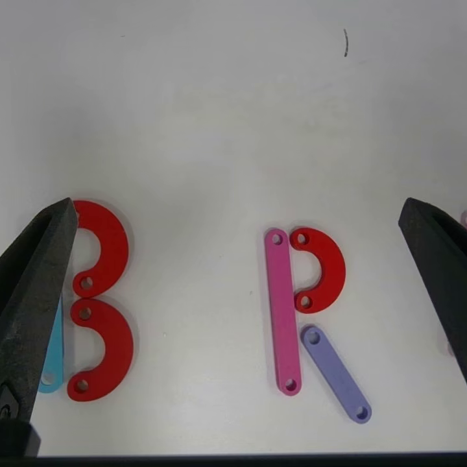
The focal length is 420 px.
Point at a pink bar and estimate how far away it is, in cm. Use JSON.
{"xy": [278, 261], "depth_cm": 33.4}
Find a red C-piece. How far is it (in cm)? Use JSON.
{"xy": [309, 240], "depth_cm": 34.4}
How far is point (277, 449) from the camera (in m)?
0.321
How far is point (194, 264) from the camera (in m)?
0.329
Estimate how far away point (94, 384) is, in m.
0.299
